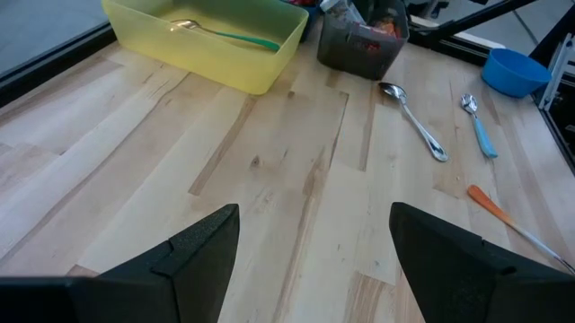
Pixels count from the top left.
**Question:** Which is closer to where the photo was taken from, the surface at (368, 231) or the surface at (505, 123)? Answer in a sentence.
**Answer:** Between the surface at (505, 123) and the surface at (368, 231), the nearer to the camera turns out to be the surface at (368, 231).

**Question:** Which is closer to where the photo was taken from, the surface at (223, 62) or the surface at (430, 109)? Answer in a sentence.
**Answer:** Between the surface at (430, 109) and the surface at (223, 62), the nearer to the camera turns out to be the surface at (223, 62).

**Question:** Which is closer to where the photo was taken from, the surface at (423, 140) or the surface at (92, 213)? Answer in a sentence.
**Answer:** Between the surface at (92, 213) and the surface at (423, 140), the nearer to the camera turns out to be the surface at (92, 213).

**Question:** Camera-to-surface at (558, 196) range? Answer in a sentence.
**Answer:** The camera is separated from the surface at (558, 196) by 0.398 meters.

**Question:** What's the 3D distance the surface at (223, 62) to the surface at (505, 123)? Answer in a sentence.
**Answer:** The distance of the surface at (223, 62) from the surface at (505, 123) is about 0.479 meters.

